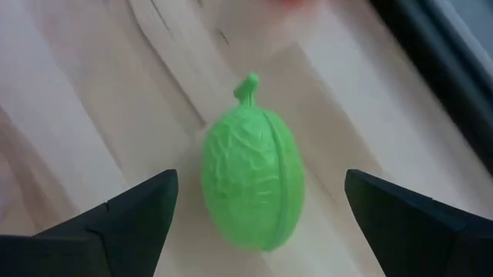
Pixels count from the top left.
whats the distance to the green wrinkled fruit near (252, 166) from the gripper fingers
Looks like 0.011 m.
